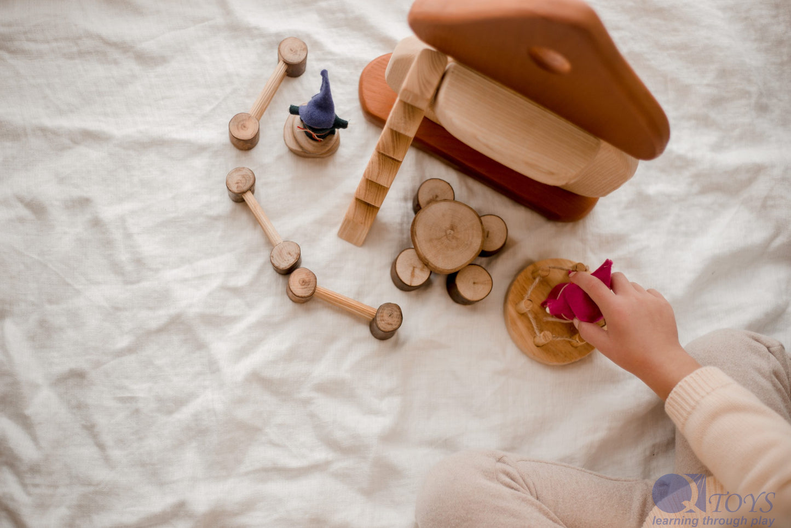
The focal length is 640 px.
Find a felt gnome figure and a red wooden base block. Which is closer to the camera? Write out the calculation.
Felt gnome figure: pixel (314, 124), depth ≈ 56.5 cm
Red wooden base block: pixel (471, 158), depth ≈ 62.8 cm
Comparison: 56.5 < 62.8
Closer: felt gnome figure
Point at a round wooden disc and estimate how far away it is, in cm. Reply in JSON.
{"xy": [540, 315], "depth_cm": 60.8}
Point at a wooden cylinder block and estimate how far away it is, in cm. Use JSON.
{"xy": [447, 235], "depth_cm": 57.3}
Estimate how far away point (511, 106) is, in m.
0.465
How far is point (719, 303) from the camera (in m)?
0.651
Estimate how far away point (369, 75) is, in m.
0.634
